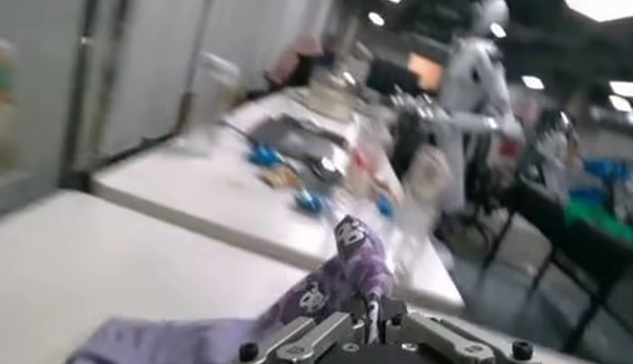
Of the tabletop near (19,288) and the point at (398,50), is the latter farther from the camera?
yes
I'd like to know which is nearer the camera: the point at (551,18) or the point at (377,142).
the point at (377,142)
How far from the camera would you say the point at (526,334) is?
~2.33 meters
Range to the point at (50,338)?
~0.33 meters
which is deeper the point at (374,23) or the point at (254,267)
the point at (374,23)
